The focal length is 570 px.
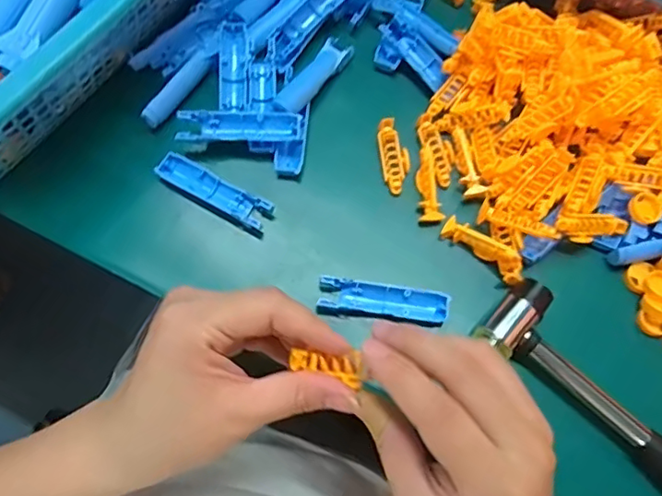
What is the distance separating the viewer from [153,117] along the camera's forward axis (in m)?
0.37

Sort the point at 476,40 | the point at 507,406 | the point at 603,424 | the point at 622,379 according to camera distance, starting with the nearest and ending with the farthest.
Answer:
the point at 507,406, the point at 603,424, the point at 476,40, the point at 622,379

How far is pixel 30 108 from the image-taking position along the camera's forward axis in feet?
1.06

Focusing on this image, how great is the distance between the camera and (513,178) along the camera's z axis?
35.7cm

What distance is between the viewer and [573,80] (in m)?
0.35

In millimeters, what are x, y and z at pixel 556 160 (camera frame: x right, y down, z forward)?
(138, -53, 350)

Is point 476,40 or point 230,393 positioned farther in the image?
point 476,40

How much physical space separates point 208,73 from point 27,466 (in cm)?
26.2

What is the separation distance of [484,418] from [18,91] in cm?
27.4

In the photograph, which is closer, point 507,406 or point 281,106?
point 507,406

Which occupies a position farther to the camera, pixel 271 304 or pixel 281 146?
pixel 281 146

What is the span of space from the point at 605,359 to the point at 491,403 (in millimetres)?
453

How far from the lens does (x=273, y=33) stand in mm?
394

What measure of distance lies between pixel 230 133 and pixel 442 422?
0.745 ft

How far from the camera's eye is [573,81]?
1.147ft

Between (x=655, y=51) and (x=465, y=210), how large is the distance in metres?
0.15

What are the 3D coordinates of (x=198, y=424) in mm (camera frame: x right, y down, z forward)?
(-60, 80, 259)

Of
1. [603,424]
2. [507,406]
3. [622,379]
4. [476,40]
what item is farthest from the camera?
[622,379]

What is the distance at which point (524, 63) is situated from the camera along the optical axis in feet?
1.25

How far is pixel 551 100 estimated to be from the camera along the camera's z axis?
1.170ft

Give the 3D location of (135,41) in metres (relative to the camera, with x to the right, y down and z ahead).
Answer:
(-0.129, -0.137, 0.376)

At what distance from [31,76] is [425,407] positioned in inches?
10.00

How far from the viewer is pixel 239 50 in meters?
0.38
